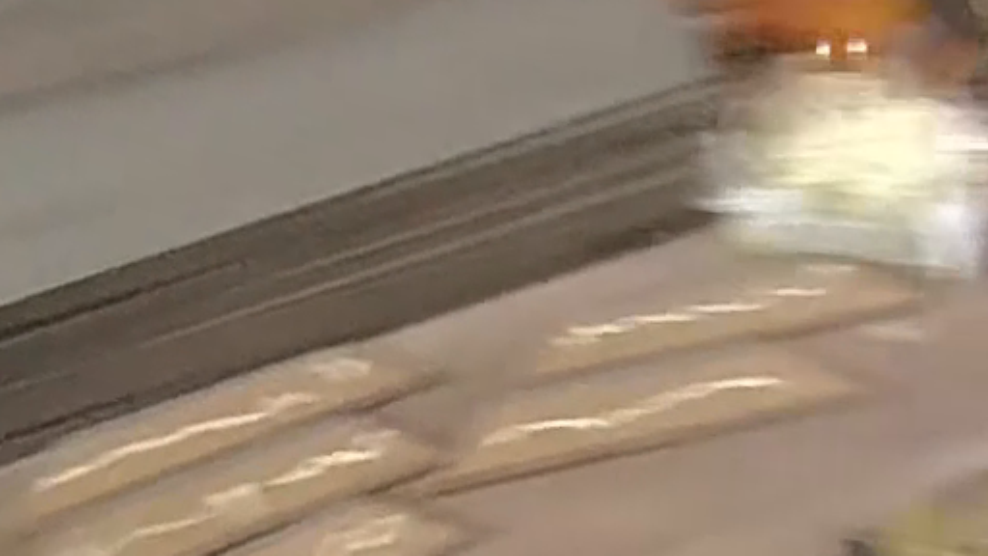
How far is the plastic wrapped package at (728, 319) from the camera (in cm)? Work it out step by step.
Edge pixels: (535, 366), (921, 287)
Real size ≈ 21.3 cm
Apparent size = sqrt((921 - 535)^2 + (366 - 287)^2) = 394 px
Focal length ≈ 1180 px
Depth = focal length * real size / apparent size = 1180 * 21.3 / 394 = 63.8 cm
